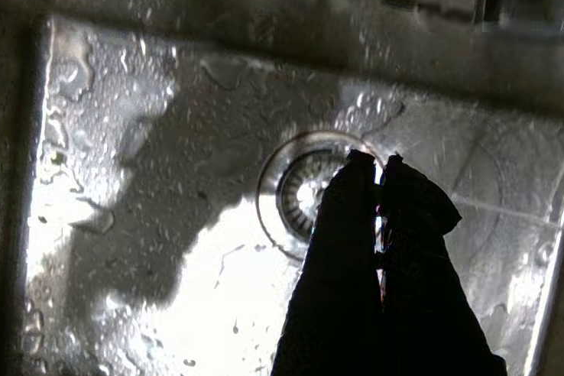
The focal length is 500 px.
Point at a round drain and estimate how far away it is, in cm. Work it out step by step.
Position in the image: (303, 164)
Edges: (266, 233), (345, 134)
Size in pixels = sqrt((345 - 266)**2 + (233 - 134)**2) = 127 px
Real size ~ 10.7 cm
Distance = focal length * real size / size in pixels = 500 * 10.7 / 127 = 42.1 cm
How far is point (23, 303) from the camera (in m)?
0.395
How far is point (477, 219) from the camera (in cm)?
45.6
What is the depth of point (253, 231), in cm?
41.9
